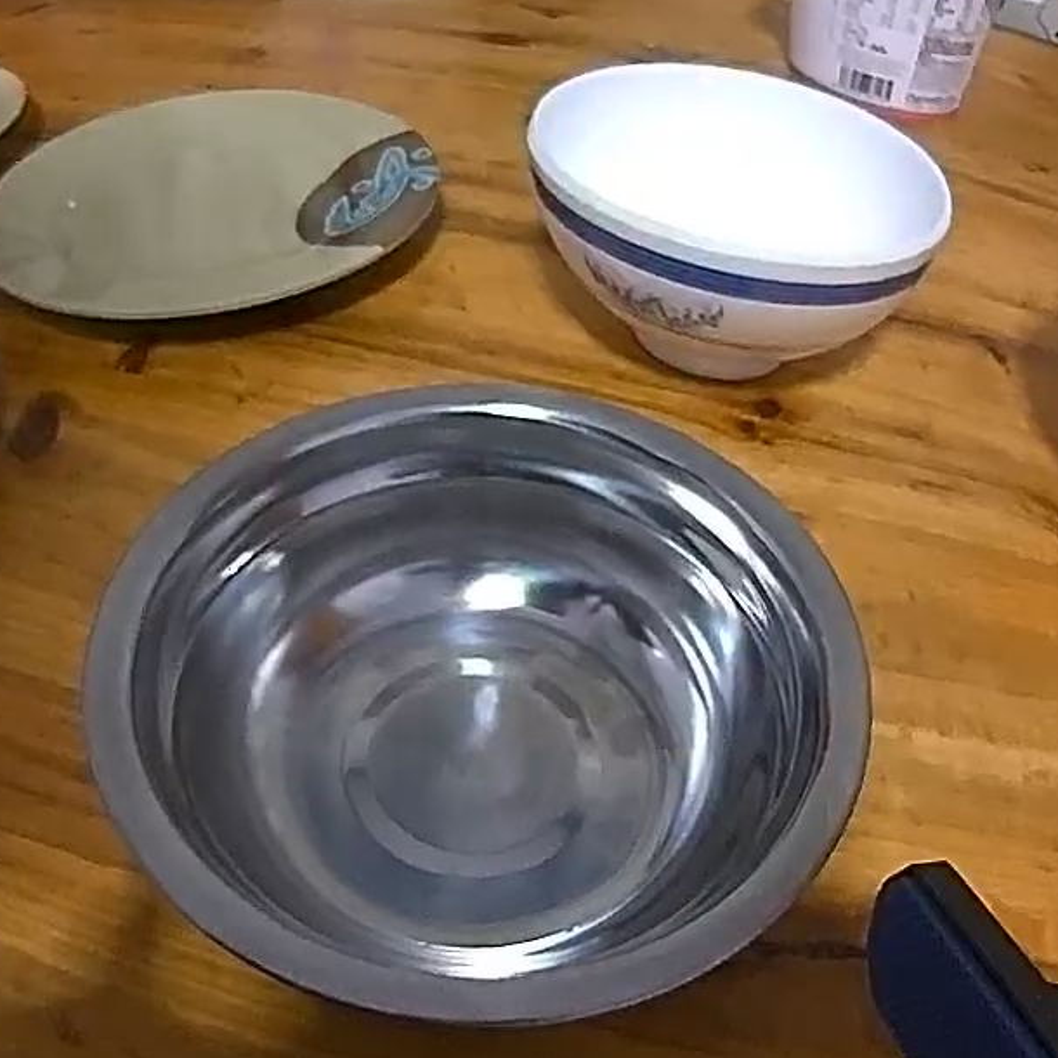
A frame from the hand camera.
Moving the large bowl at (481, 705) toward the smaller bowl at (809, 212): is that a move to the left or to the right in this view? right
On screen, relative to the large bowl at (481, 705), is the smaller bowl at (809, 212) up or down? up
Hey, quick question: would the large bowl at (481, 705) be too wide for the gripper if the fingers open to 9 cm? yes
